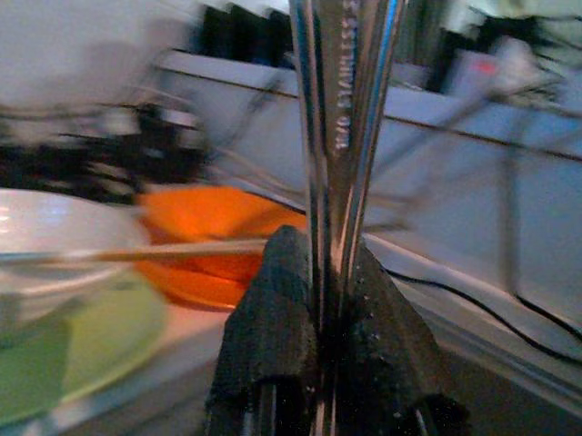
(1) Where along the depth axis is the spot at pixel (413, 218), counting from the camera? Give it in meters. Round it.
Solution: 0.45 meters
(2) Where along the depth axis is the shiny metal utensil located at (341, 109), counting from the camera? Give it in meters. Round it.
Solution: 0.06 meters
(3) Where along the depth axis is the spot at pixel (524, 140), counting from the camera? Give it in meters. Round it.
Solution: 0.36 meters
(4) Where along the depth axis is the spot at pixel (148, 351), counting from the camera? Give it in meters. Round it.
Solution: 0.25 meters
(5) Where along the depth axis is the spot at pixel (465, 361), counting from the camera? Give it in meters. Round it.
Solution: 0.34 meters
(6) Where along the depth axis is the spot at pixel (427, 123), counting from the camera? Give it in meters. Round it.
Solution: 0.42 meters
